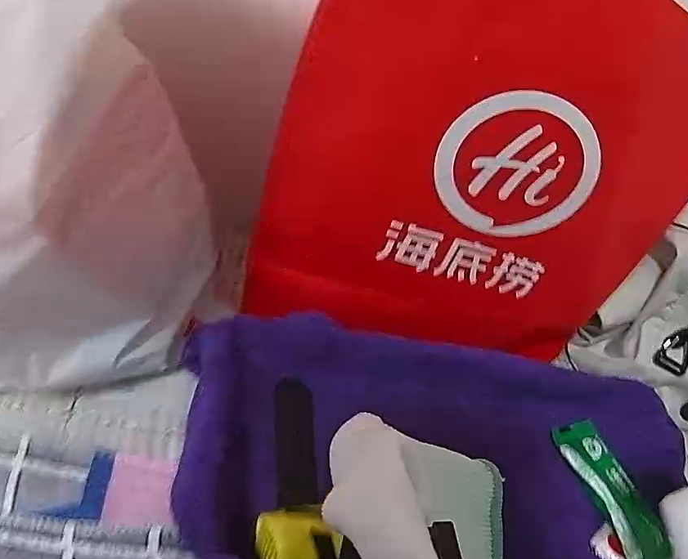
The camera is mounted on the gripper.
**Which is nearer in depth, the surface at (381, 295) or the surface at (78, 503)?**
Going with the surface at (78, 503).

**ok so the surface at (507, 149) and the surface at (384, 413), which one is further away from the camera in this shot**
The surface at (384, 413) is deeper.

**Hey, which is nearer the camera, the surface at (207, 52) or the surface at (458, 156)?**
The surface at (458, 156), it seems.

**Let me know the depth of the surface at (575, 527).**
Around 26.6 centimeters.

